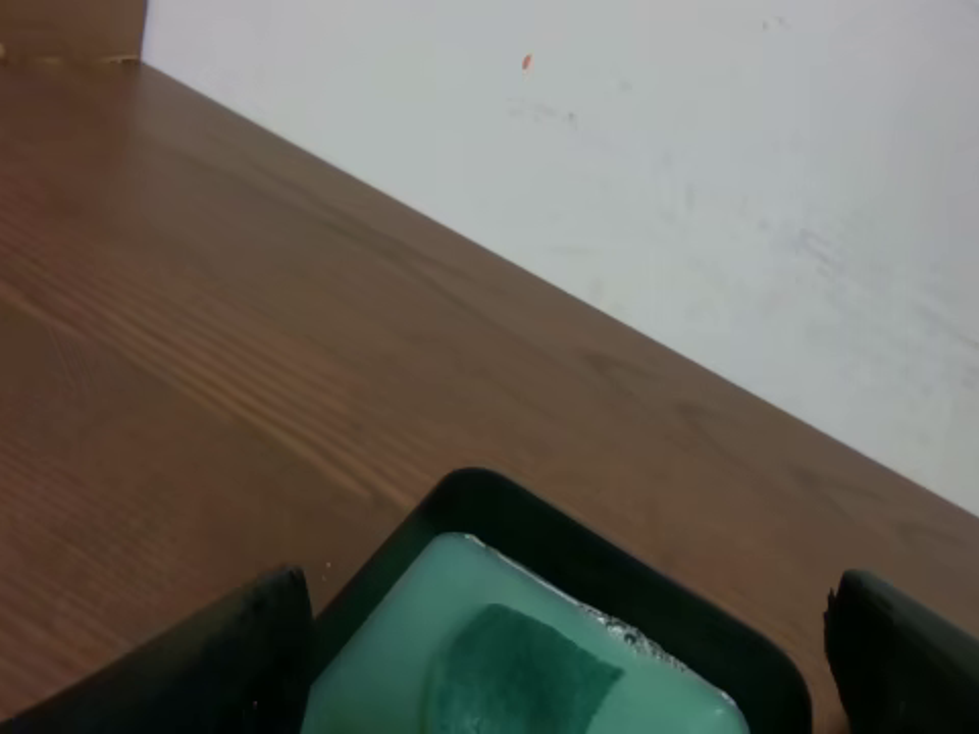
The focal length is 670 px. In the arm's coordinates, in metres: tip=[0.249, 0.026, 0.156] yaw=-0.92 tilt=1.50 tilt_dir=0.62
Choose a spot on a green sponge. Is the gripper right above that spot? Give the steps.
Green sponge: at (519, 684)
Going straight down, the gripper lands: below the image
Error right in the image: about 0.044 m
Error up in the image: about 0.083 m
Image right, in the arm's axes = (cos(yaw), sin(yaw)) = (cos(-0.92), sin(-0.92)) = (0.606, -0.796)
Image up, in the arm's axes = (-sin(yaw), cos(yaw)) = (0.796, 0.606)
Move = error right * image right + error up * image up = 0.044 * (0.606, -0.796) + 0.083 * (0.796, 0.606) = (0.093, 0.015) m
New position = tip + move = (0.249, 0.026) + (0.093, 0.015) = (0.342, 0.041) m
Length of the move = sqrt(0.093^2 + 0.015^2) = 0.094 m
Lined up (within 0.02 m)? 0.094 >= 0.02, so no
